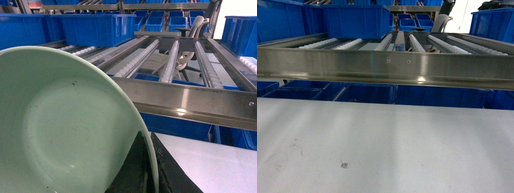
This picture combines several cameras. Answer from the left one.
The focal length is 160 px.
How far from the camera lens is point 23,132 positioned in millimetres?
127

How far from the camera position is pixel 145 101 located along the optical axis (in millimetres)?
458

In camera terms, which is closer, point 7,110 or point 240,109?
point 7,110

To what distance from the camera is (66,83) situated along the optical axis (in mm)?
111

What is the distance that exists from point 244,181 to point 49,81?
1.588 feet

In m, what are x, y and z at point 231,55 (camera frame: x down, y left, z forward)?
(-0.180, -0.459, 0.714)

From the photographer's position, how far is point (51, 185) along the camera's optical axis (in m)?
0.127

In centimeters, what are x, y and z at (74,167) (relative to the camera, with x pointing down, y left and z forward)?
(5.6, 4.2, 12.7)

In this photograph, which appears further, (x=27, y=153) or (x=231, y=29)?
(x=231, y=29)

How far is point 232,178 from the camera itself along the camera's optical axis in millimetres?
391

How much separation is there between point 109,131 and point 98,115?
0.013 meters

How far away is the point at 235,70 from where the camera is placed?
21.95 inches

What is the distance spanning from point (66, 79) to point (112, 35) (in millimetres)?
863

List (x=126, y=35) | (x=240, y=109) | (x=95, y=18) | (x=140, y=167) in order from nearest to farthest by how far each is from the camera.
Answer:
(x=140, y=167) < (x=240, y=109) < (x=95, y=18) < (x=126, y=35)

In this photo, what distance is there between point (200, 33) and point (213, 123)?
1113 mm

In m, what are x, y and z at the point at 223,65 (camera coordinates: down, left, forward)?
(-0.136, -0.411, 0.697)

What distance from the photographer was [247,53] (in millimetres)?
740

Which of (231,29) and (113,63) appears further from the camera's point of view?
(231,29)

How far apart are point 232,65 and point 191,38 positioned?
615mm

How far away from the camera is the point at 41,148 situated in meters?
0.130

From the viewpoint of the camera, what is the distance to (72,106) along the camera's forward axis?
118mm

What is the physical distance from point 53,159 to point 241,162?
48.5 cm

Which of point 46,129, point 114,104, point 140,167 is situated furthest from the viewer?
point 46,129
